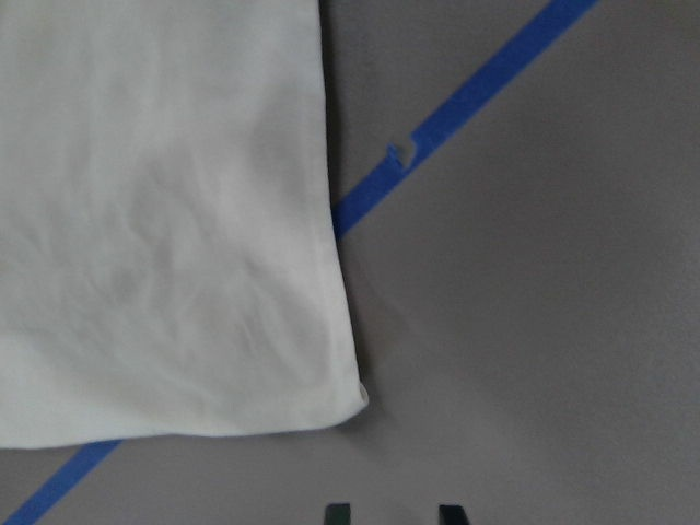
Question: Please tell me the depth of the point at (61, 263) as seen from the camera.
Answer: 0.20 metres

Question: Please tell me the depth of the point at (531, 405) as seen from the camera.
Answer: 0.19 metres

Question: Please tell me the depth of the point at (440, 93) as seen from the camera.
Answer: 0.17 metres

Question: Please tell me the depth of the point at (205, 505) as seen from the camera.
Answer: 0.22 metres

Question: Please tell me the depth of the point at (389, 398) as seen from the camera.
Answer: 0.20 metres

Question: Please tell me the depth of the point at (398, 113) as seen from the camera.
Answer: 0.18 metres

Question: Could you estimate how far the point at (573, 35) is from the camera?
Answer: 0.16 metres

